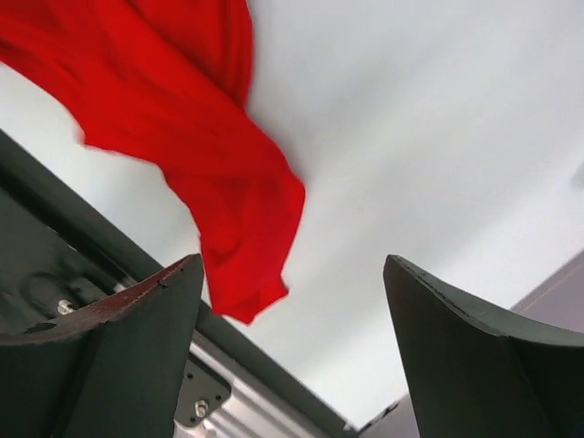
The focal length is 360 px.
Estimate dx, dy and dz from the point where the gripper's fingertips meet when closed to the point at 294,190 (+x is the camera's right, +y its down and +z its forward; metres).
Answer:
(-0.001, -0.046, 0.178)

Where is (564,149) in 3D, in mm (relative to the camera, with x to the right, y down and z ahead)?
(273, -74, 358)

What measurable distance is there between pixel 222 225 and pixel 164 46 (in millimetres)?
150

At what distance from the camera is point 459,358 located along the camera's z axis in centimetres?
8.2

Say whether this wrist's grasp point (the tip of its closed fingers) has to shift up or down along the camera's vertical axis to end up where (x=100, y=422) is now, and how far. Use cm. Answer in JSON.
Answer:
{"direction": "down", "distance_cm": 2.7}

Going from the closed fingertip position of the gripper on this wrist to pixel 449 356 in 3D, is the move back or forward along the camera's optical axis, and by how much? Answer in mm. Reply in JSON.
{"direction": "back", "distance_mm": 62}

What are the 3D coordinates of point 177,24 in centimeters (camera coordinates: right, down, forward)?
(-9.3, -15.5, 27.7)

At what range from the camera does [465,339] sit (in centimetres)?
7.9

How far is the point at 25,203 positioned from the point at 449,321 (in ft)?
1.231

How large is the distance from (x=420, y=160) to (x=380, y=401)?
283mm

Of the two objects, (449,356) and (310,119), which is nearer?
(449,356)

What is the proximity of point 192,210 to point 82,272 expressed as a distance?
0.131 metres

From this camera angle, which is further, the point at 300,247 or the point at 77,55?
the point at 300,247

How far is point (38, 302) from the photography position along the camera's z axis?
1.113 feet

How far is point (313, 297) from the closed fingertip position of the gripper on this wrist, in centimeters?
23.5

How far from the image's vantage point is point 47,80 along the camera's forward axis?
10.83 inches

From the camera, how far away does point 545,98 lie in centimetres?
34.3

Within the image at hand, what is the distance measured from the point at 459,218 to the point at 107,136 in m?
0.337

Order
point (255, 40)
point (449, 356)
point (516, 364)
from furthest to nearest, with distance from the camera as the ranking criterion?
1. point (255, 40)
2. point (449, 356)
3. point (516, 364)

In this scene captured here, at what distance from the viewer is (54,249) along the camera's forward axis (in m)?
0.335

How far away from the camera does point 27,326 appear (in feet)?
1.143

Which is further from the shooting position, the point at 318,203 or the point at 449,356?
the point at 318,203

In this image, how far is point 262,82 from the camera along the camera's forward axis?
1.036 feet

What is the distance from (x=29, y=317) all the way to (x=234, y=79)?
30.1cm

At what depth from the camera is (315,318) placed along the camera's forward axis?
38.2 centimetres

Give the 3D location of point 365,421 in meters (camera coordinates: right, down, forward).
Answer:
(0.084, 0.240, 0.427)

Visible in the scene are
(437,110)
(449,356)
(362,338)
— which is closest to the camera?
(449,356)
